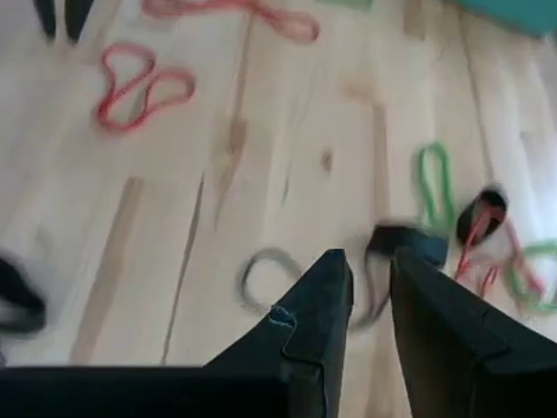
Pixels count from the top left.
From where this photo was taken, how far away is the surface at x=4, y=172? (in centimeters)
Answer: 27.8 cm.
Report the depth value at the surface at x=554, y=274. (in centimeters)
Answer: 31.8 cm.
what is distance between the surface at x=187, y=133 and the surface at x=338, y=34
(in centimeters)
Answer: 17.3 cm.
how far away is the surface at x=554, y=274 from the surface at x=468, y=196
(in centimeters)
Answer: 8.6 cm.
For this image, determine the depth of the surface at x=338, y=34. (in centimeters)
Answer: 39.4 cm.
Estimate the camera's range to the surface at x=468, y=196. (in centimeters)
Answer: 33.7 cm.
